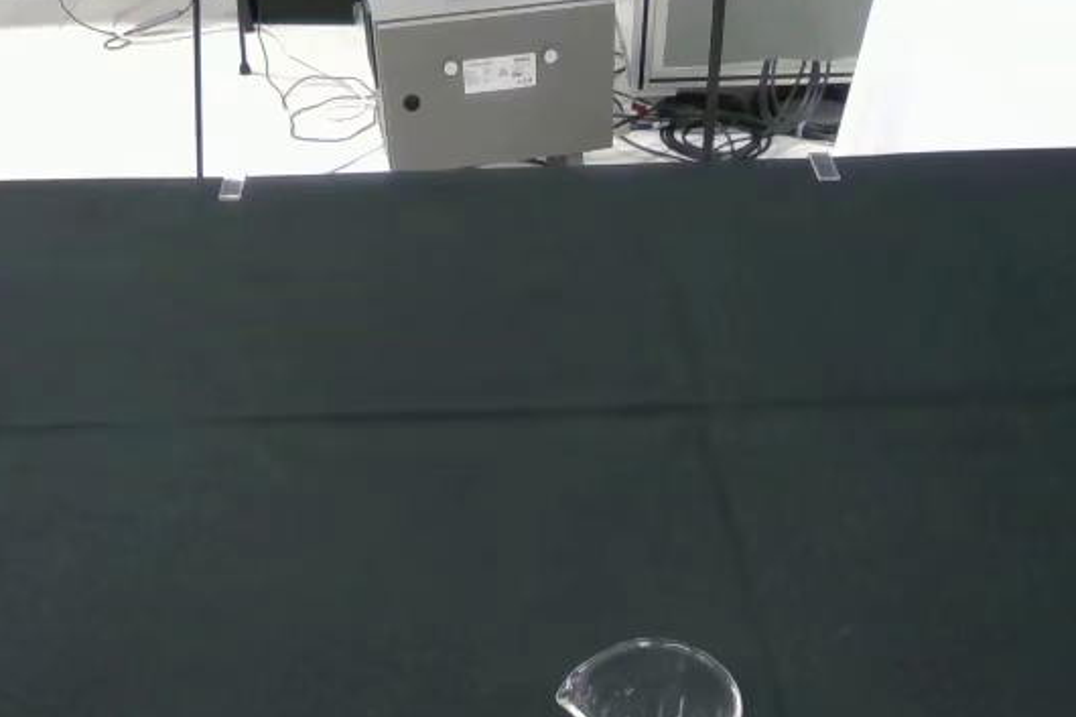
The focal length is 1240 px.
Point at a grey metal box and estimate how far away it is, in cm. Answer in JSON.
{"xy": [492, 70], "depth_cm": 204.8}
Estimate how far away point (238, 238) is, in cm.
97.5
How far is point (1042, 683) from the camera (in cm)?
63.3
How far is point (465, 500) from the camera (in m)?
0.740
